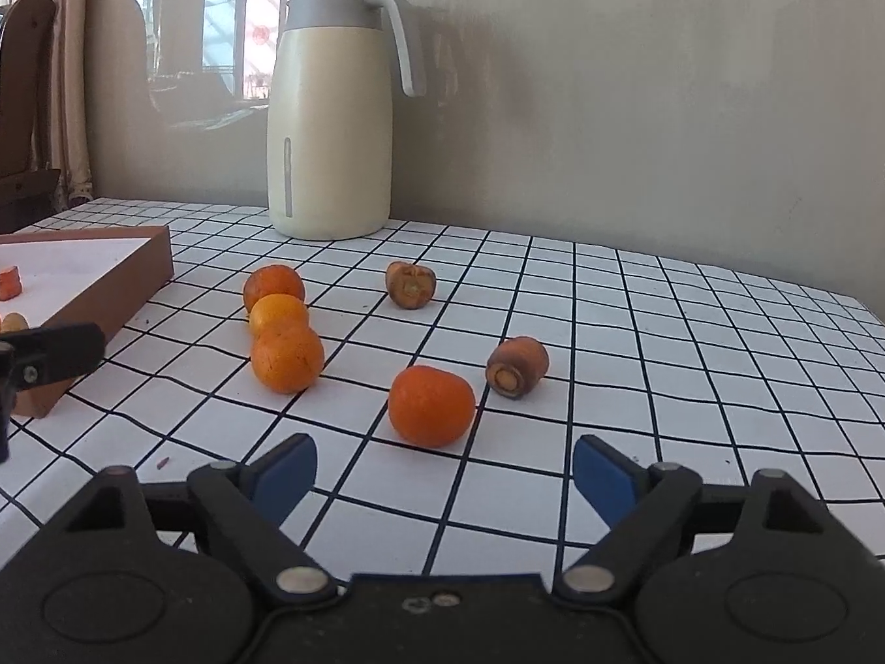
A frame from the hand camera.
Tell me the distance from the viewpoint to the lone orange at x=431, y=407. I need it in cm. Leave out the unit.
20.8
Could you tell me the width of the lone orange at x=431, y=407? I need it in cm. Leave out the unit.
3.9
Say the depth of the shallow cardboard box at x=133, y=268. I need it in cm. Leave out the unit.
30.7
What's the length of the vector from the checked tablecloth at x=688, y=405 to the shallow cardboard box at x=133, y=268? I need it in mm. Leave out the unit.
388
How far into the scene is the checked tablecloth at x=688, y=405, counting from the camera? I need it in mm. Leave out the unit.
259
